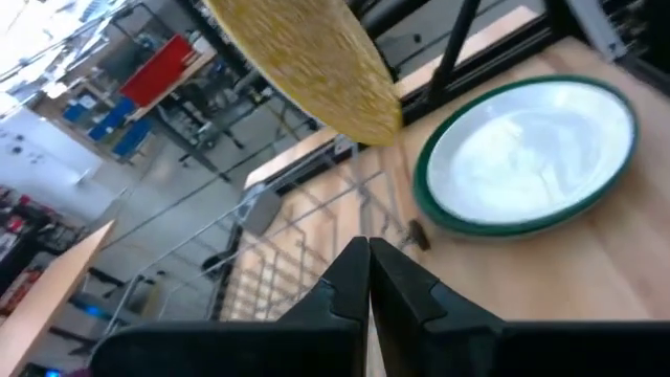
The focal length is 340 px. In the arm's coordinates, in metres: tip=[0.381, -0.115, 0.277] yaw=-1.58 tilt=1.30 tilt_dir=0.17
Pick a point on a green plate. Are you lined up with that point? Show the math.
Green plate: at (445, 218)
Where the gripper would land if lowered vertically: below the picture
Gap right in the picture ≈ -0.008 m
Gap up in the picture ≈ 0.234 m
Picture right, in the arm's axes = (cos(yaw), sin(yaw)) = (cos(-1.58), sin(-1.58)) = (-0.009, -1.000)
Picture up, in the arm's axes = (-sin(yaw), cos(yaw)) = (1.000, -0.009)
Move = gap right × picture right + gap up × picture up = -0.008 × (-0.009, -1.000) + 0.234 × (1.000, -0.009) = (0.234, 0.006) m
New position = tip + move = (0.381, -0.115) + (0.234, 0.006) = (0.615, -0.109) m
Length of the move = √(0.234² + 0.006²) = 0.234 m
Lined up (within 0.02 m)? 0.234 ≥ 0.02, so no
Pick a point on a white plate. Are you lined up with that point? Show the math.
White plate: at (534, 148)
Where the gripper would land if lowered vertically: below the picture
Gap right in the picture ≈ 0.124 m
Gap up in the picture ≈ 0.297 m
Picture right, in the arm's axes = (cos(yaw), sin(yaw)) = (cos(-1.58), sin(-1.58)) = (-0.009, -1.000)
Picture up, in the arm's axes = (-sin(yaw), cos(yaw)) = (1.000, -0.009)
Move = gap right × picture right + gap up × picture up = 0.124 × (-0.009, -1.000) + 0.297 × (1.000, -0.009) = (0.296, -0.127) m
New position = tip + move = (0.381, -0.115) + (0.296, -0.127) = (0.677, -0.242) m
Length of the move = √(0.296² + (-0.127)²) = 0.322 m
Lined up (within 0.02 m)? 0.322 ≥ 0.02, so no
